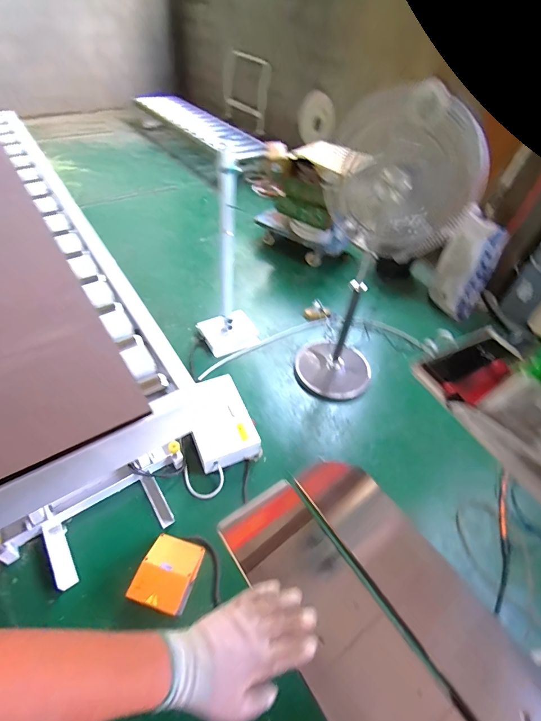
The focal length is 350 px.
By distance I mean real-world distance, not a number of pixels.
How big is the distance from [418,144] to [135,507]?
170.7 cm

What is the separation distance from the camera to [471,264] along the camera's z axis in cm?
216.9

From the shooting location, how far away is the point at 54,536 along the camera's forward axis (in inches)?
51.27

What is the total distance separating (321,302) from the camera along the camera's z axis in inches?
91.50

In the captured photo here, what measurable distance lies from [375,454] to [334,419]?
259 millimetres

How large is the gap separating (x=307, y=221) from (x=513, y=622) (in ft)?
7.948

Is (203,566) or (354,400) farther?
(354,400)

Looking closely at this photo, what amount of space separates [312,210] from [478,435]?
7.756 ft

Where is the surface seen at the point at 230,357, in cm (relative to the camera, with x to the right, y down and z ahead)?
(-22.2, -1.7, 197.5)

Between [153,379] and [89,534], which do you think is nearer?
[153,379]

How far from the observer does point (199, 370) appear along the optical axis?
1.881 metres

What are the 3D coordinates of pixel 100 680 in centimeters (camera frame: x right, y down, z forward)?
(-15.6, 29.5, 32.5)

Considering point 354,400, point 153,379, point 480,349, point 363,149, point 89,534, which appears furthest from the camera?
point 354,400

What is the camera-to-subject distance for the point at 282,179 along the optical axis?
2544mm

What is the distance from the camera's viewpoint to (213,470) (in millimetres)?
1505

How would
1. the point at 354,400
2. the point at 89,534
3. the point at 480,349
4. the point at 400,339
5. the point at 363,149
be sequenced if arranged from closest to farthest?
1. the point at 480,349
2. the point at 363,149
3. the point at 89,534
4. the point at 354,400
5. the point at 400,339

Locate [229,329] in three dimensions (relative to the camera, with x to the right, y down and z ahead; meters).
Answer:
(-0.238, -0.180, 2.030)

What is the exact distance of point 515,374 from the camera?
0.556 m

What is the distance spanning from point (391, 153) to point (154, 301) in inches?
58.78

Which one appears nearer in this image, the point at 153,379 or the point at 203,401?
the point at 153,379

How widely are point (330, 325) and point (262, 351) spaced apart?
49.4cm

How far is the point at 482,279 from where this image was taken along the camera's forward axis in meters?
2.220

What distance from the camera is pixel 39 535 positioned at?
1.295 m
